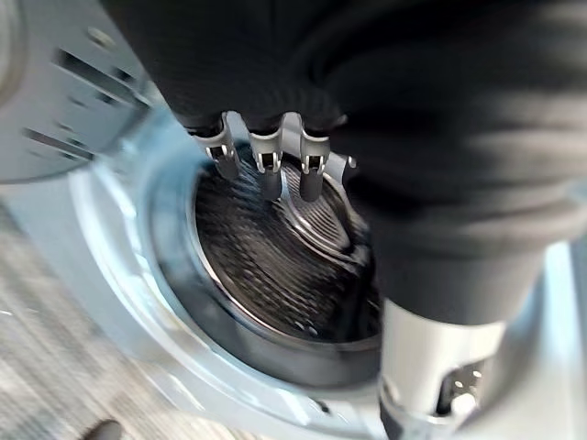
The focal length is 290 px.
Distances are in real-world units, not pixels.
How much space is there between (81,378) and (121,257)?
0.303 metres

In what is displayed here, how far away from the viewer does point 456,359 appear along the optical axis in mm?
81

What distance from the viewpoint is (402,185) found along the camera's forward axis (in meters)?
0.062

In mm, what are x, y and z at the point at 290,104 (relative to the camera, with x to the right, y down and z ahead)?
(-3, -35, 76)

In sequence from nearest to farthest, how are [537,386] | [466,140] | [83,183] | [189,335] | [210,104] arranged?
[466,140]
[210,104]
[537,386]
[83,183]
[189,335]

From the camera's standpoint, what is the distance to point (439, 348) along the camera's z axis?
0.080m

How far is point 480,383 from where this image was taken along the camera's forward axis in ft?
0.280

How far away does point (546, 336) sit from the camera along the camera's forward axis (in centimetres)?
18.4

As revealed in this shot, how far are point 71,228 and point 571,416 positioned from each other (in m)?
0.535

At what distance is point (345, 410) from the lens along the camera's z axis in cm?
34.3

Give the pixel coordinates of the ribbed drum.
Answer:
(266, 257)

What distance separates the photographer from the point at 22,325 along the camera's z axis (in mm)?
462

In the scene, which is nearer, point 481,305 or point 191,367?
point 481,305

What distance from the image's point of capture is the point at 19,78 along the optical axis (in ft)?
0.558

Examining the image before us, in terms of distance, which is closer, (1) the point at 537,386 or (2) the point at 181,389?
(1) the point at 537,386

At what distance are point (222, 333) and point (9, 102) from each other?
1.100 feet

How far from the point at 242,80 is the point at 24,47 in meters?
0.175

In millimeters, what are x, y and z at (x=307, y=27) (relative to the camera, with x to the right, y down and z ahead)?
(1, -37, 51)
